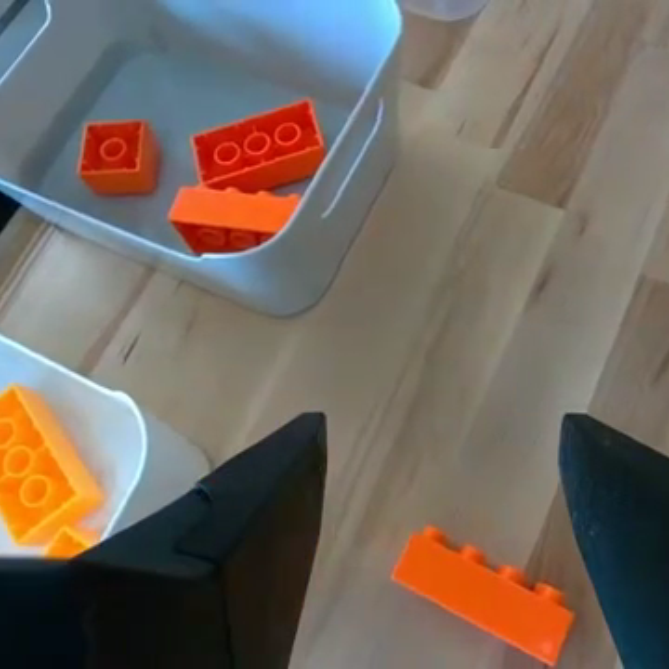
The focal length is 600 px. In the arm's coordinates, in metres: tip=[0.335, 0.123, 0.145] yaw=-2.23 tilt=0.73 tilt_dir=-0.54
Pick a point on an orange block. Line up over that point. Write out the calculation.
Orange block: at (482, 593)
Going straight down, the gripper lands at: (463, 522)
Error right in the picture ≈ 0.006 m
Error up in the picture ≈ -0.027 m
Picture right, in the arm's axes = (cos(yaw), sin(yaw)) = (cos(-2.23), sin(-2.23)) = (-0.612, -0.790)
Picture up, in the arm's axes = (-sin(yaw), cos(yaw)) = (0.790, -0.612)
Move = error right × picture right + error up × picture up = 0.006 × (-0.612, -0.790) + (-0.027) × (0.790, -0.612) = (-0.025, 0.012) m
Target = tip + move = (0.335, 0.123) + (-0.025, 0.012) = (0.310, 0.135) m
Distance to move = √((-0.025)² + 0.012²) = 0.028 m
Lined up before the move (within 0.02 m)? 0.028 ≥ 0.02, so no
